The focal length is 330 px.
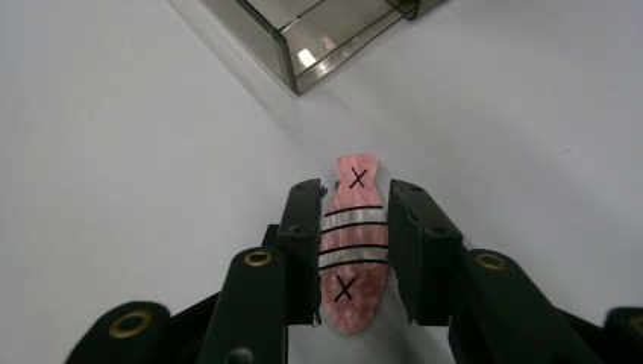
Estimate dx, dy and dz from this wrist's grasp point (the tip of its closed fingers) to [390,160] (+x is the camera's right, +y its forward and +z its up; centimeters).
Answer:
(1.6, 0.8, 1.4)

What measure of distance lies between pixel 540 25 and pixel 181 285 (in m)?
0.18

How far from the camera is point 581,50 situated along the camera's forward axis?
13.6cm

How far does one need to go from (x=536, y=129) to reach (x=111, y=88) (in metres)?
0.17

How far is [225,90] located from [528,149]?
118 mm

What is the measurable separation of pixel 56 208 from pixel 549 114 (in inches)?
7.35

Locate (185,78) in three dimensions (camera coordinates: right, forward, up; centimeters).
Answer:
(-5.7, 13.8, 4.3)

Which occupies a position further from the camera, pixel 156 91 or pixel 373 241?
pixel 156 91

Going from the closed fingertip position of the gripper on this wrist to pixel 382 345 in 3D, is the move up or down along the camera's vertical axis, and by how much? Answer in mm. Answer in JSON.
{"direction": "down", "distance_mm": 42}

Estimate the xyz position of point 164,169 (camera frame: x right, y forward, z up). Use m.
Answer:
(-0.058, 0.122, 0.005)

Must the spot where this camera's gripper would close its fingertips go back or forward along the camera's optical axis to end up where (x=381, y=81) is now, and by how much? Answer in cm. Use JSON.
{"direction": "forward", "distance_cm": 2.1}

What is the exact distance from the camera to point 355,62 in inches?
5.41

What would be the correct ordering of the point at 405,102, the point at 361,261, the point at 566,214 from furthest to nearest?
the point at 405,102 > the point at 566,214 > the point at 361,261

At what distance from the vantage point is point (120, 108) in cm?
13.4

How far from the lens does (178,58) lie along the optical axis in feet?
0.47

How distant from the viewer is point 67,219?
0.12 metres

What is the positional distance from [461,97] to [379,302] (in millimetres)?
87

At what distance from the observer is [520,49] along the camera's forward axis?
137 mm

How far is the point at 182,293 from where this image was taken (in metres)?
0.10

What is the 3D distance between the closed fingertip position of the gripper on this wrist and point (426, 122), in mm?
45

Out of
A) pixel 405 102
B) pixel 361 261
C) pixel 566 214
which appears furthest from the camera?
pixel 405 102

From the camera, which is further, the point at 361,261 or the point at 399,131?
the point at 399,131

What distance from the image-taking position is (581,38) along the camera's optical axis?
0.14 metres

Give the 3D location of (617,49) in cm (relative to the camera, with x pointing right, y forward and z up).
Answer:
(12.3, 13.6, 5.5)

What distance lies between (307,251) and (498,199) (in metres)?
0.08

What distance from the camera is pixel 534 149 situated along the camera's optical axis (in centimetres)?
11.9
